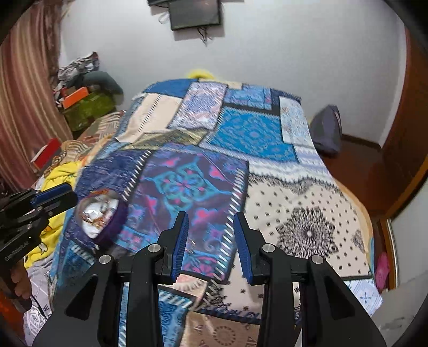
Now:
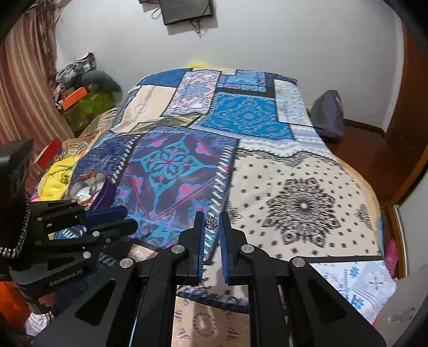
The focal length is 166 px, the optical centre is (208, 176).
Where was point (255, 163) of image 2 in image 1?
[265, 190]
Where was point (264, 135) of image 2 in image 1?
[269, 156]
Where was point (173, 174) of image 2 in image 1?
[189, 198]
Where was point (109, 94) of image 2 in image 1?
[110, 96]
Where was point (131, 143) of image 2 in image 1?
[142, 159]
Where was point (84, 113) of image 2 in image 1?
[84, 114]
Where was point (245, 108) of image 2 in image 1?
[251, 125]
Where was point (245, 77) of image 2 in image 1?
[251, 92]
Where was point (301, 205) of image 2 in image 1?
[307, 233]
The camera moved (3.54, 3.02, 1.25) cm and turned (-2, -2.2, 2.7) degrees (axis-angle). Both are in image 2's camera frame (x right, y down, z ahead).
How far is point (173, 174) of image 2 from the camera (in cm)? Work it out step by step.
In image 1: (189, 198)
Lens distortion: small
Corrected for the turn = (189, 198) rotated by (2, 2.2, -2.7) degrees = (196, 193)
Disparity in x = 196 - 173 = 23 px
Pixels from centre = 196 - 208 = -12 px
Depth = (focal length × move right - pixels from centre × move ahead) / disparity = (166 × 3.54 - (-12) × 1.25) / 23 = (587.64 - (-15)) / 23 = 602.64 / 23 = 26.2 cm
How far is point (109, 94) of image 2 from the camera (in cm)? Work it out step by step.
In image 1: (110, 96)
Lens distortion: too large to triangulate
Estimated depth ≈ 140.4 cm
